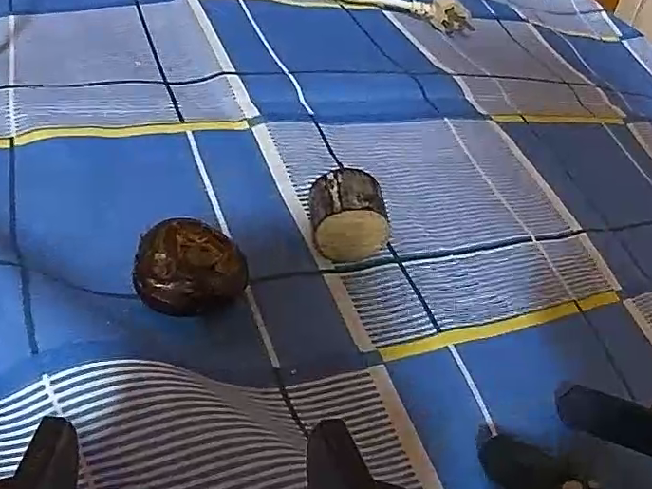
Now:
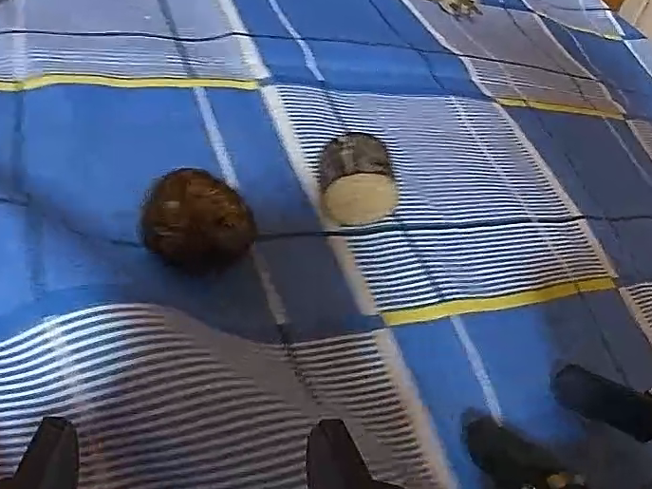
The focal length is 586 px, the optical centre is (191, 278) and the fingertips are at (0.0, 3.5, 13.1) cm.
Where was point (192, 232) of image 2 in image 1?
[183, 281]
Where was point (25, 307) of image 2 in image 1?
[22, 364]
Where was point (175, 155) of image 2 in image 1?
[166, 203]
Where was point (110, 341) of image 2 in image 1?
[107, 395]
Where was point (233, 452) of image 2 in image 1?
out of view
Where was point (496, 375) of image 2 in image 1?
[496, 404]
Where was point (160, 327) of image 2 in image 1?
[155, 379]
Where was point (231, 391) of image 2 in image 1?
[227, 438]
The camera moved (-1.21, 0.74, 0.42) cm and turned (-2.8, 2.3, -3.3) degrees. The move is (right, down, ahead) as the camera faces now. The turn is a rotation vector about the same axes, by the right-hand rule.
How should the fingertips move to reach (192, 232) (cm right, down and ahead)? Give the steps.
In image 1: (183, 281)
Lens distortion: small
With the camera's turn undone = (183, 281) rotated by (2.8, -2.3, 3.3) degrees = (160, 251)
Disparity in x = 160 − 192 = -32 px
Pixels from centre = 160 − 191 = -31 px
Depth = (focal length × move right − pixels from centre × move ahead) ÷ disparity = (586 × (-1.21) − (-31) × 0.42) ÷ (-32) = (-709.06 − (-13.02)) ÷ (-32) = -696.04 ÷ (-32) = 21.8 cm
Right of the camera = (x − centre x) × depth ÷ focal length = (192 − 191) × 21.8 ÷ 586 = 0.0 cm
Down from the camera = (y − centre y) × depth ÷ focal length = (232 − 278) × 21.8 ÷ 586 = -1.7 cm
From the fingertips = (right, down, depth) − fingertips = (0.0, -1.7, 21.8) − (0.0, 3.5, 13.1) = (0.0, -5.2, 8.7) cm
Between the fingers? no
